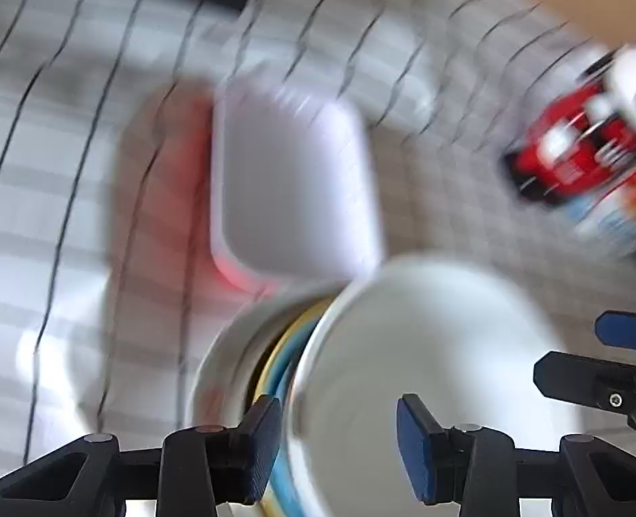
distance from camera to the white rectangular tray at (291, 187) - 0.378 m.
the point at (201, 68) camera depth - 0.370 m.
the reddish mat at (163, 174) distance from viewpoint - 0.300 m.
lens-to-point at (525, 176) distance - 0.518 m.
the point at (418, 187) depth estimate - 0.452 m.
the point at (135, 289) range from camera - 0.266 m.
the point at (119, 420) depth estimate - 0.233 m.
